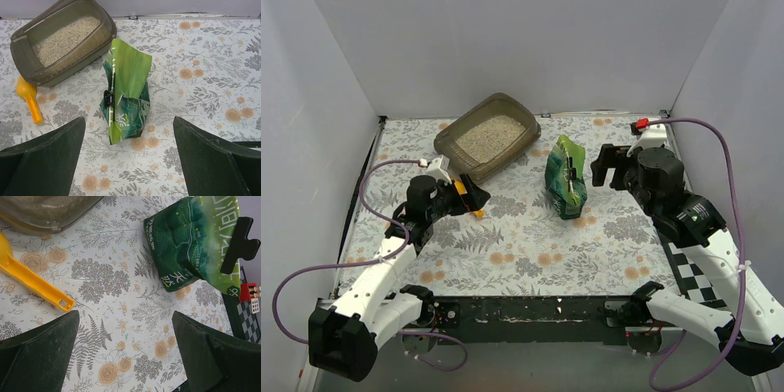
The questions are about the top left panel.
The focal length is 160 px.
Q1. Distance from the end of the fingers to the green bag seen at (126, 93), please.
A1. 22.2 centimeters

